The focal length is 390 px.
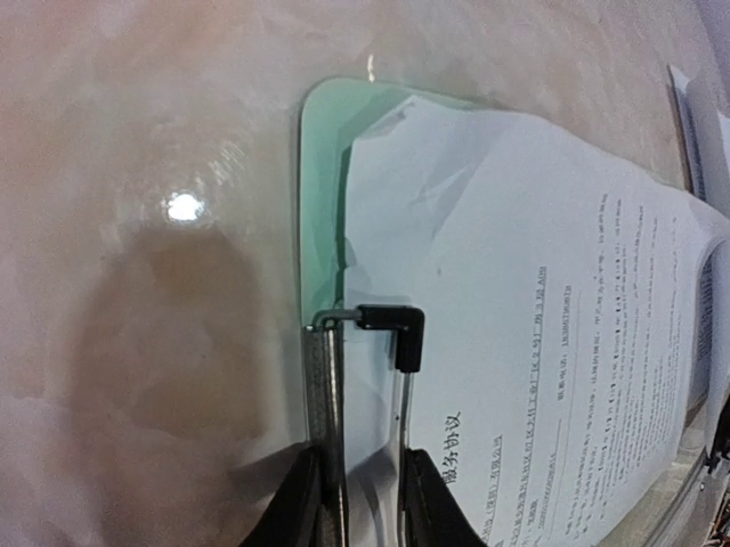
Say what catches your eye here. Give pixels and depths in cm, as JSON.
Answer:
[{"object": "folder", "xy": [319, 205], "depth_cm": 9.7}]

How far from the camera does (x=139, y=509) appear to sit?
75mm

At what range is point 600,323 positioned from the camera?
0.15 metres

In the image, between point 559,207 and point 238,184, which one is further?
point 559,207

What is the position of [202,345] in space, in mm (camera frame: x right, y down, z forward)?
(-38, 18, 85)

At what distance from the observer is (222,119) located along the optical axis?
0.283 feet

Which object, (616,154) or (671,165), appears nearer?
(616,154)

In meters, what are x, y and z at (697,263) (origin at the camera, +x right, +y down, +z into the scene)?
(0.258, -0.003, 0.222)

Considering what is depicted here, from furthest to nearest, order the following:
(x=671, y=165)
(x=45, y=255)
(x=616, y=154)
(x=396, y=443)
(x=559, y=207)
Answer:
(x=671, y=165) > (x=616, y=154) > (x=559, y=207) > (x=396, y=443) > (x=45, y=255)

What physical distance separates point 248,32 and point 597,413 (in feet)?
0.67

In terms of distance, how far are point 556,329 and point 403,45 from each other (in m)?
0.12

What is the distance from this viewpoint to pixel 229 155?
0.09 m

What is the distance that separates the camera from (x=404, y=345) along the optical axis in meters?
0.09

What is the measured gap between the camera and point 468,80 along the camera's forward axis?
0.12 m

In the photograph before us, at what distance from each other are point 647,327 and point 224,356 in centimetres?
21.4

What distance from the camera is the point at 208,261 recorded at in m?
0.09

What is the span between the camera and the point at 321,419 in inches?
3.70

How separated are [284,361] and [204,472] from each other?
0.120 feet
